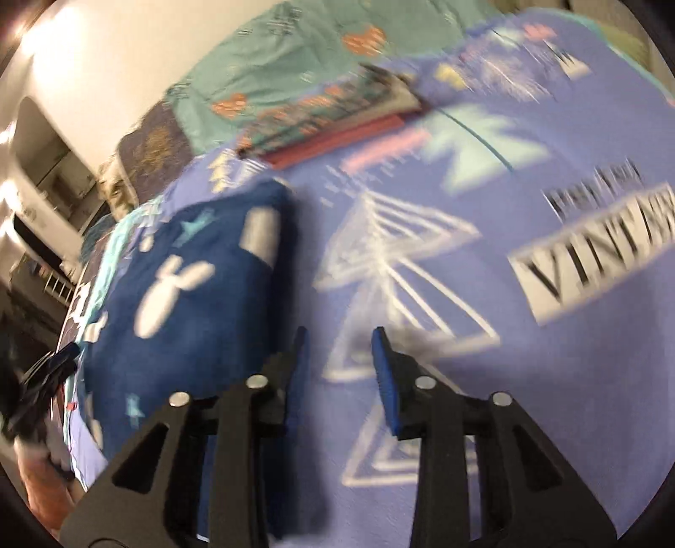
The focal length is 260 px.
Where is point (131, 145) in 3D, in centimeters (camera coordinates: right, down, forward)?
(-113.1, -66.8, 96.3)

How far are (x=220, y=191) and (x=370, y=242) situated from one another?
517 millimetres

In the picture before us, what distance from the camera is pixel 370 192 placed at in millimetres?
196

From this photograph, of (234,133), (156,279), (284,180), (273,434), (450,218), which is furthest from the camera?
(234,133)

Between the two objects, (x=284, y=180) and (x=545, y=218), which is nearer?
(x=545, y=218)

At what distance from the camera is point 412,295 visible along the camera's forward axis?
0.440 feet

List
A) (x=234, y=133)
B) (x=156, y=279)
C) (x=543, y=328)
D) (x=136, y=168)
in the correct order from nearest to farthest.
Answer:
(x=543, y=328) → (x=156, y=279) → (x=234, y=133) → (x=136, y=168)

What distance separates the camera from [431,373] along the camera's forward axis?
0.110 meters

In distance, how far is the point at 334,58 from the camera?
71.4 centimetres

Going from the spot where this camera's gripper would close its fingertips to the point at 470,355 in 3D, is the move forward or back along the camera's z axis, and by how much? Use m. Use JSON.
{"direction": "back", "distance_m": 0.025}

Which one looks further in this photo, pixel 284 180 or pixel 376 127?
pixel 284 180

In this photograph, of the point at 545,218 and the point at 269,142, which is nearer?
the point at 545,218

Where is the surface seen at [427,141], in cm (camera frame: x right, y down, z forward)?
(7.8, -11.0, 19.8)

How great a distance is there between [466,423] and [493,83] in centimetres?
53.2

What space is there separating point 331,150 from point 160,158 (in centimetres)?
120.6

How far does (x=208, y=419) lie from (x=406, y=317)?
0.104 meters

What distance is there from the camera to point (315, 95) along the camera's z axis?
29.3 centimetres

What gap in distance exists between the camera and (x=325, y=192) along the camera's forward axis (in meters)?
0.229

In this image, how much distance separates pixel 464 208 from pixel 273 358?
0.436ft

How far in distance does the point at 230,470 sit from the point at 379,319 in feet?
0.355

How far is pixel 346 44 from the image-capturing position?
2.218 ft

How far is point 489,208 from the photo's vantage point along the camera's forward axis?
0.430 feet

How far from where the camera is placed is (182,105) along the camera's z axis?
86.3 cm

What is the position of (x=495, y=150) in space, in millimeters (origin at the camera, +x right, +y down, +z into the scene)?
(112, -83, 146)

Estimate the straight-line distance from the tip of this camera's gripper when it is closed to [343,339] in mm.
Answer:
14

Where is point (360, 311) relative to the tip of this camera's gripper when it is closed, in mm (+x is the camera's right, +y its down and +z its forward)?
(11, -11, 17)

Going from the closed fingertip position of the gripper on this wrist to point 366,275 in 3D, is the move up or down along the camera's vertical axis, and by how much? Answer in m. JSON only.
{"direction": "up", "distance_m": 0.032}
